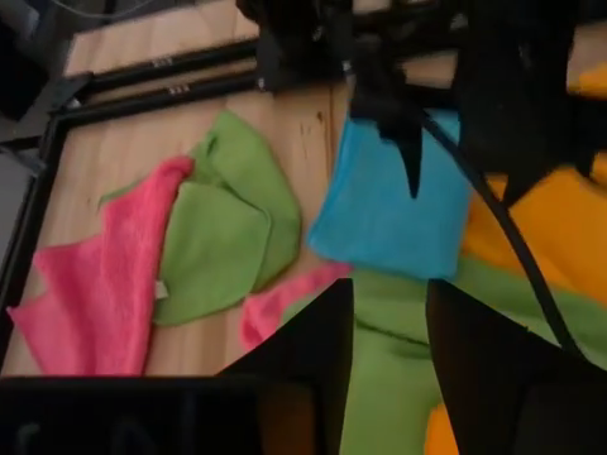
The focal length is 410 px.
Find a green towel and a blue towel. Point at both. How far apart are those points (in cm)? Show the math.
Green towel: pixel (232, 244), depth ≈ 42.3 cm
Blue towel: pixel (386, 231), depth ≈ 39.0 cm
Gap in the image plane ≈ 15.8 cm
Depth gap = 42.3 - 39.0 = 3.3 cm
Distance = √(gap in the image plane² + depth gap²) = √(15.8² + 3.3²) = 16.1 cm
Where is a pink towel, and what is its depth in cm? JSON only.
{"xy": [82, 324], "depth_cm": 42.6}
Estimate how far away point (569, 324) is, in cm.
31.2
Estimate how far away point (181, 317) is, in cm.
42.1
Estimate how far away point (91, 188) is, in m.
0.522
